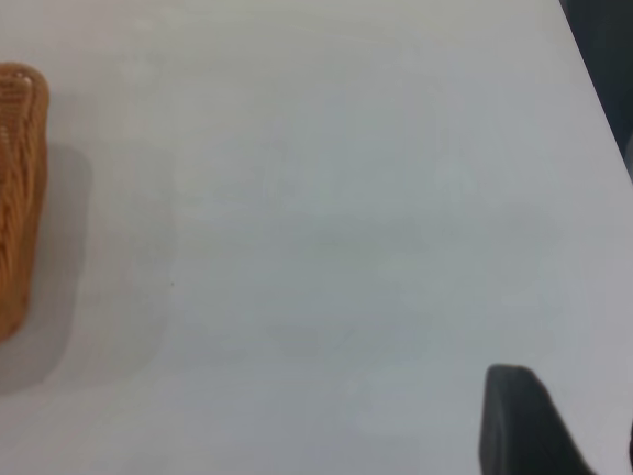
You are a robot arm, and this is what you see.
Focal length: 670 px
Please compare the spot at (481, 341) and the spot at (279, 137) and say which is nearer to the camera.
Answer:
The spot at (481, 341).
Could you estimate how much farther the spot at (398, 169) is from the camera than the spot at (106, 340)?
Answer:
Approximately 8 cm.
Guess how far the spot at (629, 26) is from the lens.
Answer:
Approximately 70 cm.
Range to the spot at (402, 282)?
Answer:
Approximately 48 cm.
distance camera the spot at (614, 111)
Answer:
Approximately 73 cm.
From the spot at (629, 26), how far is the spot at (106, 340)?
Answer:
Approximately 60 cm.
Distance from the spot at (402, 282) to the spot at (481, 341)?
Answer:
Approximately 7 cm.
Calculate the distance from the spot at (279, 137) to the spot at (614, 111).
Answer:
Approximately 40 cm.
